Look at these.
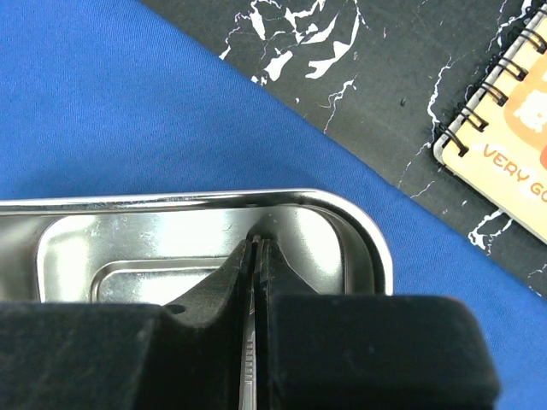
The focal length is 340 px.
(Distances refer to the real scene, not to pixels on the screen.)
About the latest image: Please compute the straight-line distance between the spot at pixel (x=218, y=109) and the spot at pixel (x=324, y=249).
7.7 cm
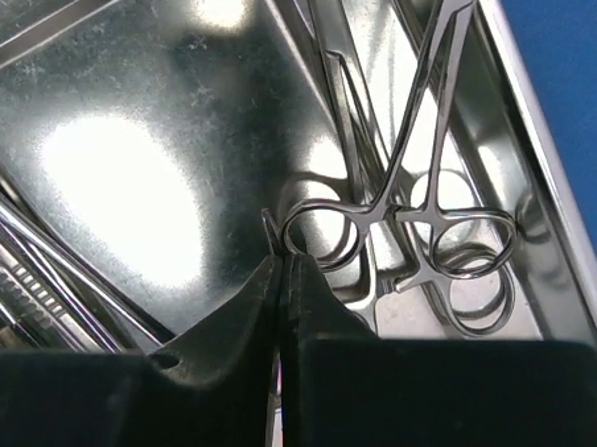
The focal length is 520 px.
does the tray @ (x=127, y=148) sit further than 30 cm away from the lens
no
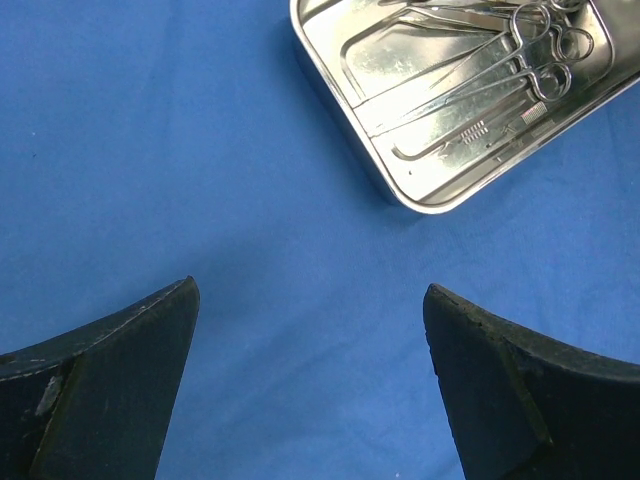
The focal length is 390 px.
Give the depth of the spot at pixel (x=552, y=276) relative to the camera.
29.2 cm
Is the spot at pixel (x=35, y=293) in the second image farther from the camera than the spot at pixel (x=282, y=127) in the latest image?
no
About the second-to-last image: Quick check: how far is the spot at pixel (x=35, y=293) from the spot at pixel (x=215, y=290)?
5.2 cm
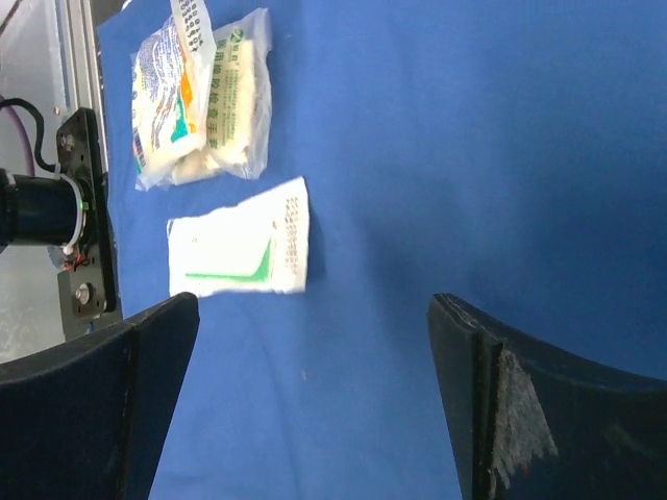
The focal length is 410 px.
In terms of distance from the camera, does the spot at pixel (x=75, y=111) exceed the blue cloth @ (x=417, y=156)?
yes
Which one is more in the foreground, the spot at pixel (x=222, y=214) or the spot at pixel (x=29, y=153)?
the spot at pixel (x=222, y=214)
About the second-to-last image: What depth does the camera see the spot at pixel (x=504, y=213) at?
28.4 cm
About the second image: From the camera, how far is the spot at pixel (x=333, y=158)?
14.7 cm
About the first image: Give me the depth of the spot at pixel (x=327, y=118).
15.1 cm
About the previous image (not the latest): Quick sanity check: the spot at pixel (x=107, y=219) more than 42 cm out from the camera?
no
